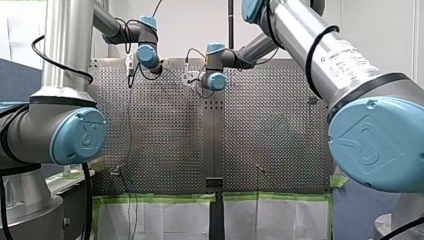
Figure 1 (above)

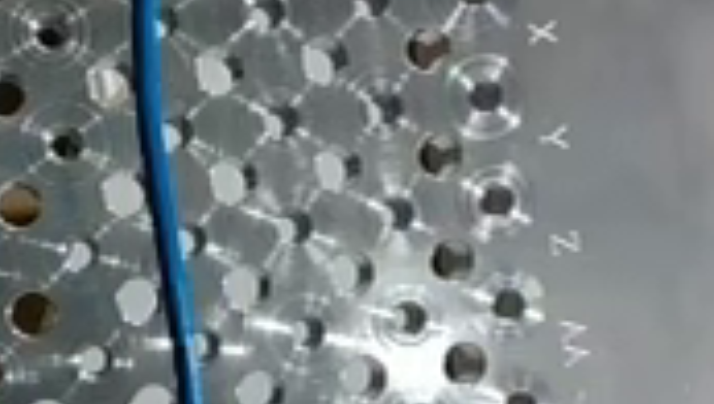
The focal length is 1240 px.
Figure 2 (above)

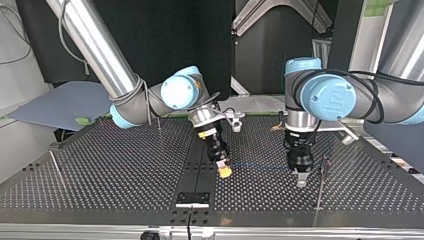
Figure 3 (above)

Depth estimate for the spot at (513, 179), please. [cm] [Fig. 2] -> 24.6 centimetres.
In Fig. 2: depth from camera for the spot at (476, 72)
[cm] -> 24.5 centimetres.
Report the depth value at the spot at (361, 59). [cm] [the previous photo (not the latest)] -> 23.9 centimetres.
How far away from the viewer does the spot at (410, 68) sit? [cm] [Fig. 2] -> 24.2 centimetres.
